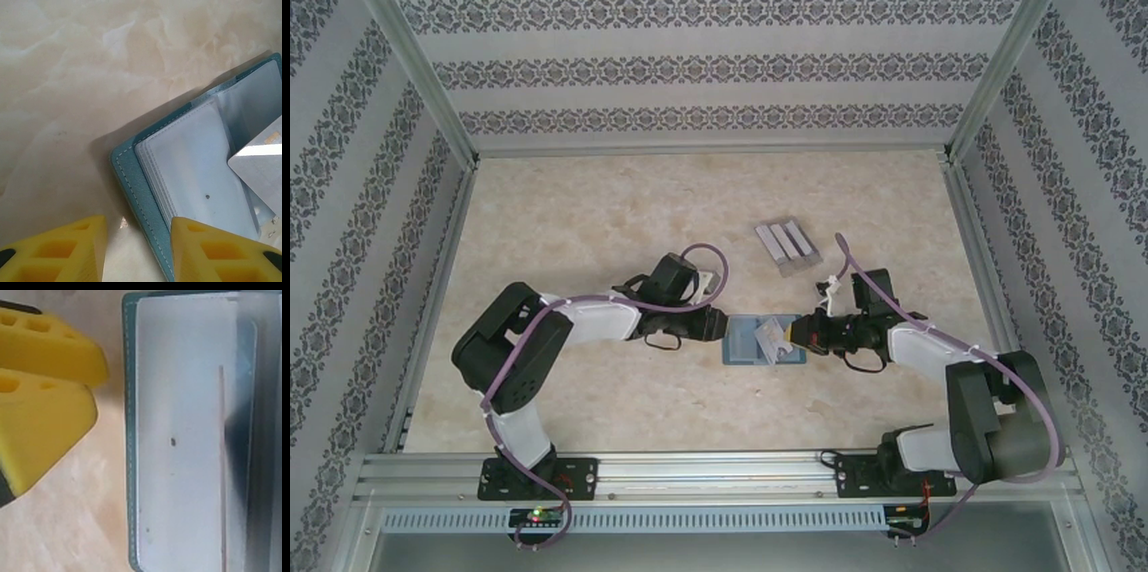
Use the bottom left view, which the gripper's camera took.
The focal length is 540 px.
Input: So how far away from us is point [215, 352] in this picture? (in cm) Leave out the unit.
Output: 14.9
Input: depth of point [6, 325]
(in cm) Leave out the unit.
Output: 22.3
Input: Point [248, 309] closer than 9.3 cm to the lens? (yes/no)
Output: no
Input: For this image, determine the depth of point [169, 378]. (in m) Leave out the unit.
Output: 0.171
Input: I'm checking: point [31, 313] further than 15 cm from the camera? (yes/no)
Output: yes
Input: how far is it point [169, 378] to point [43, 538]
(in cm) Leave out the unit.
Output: 19.1
